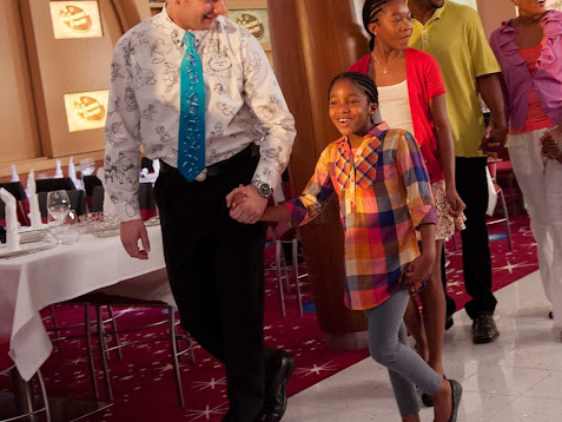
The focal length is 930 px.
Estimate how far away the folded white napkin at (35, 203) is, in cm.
469.9
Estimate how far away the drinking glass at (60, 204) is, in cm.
413.7
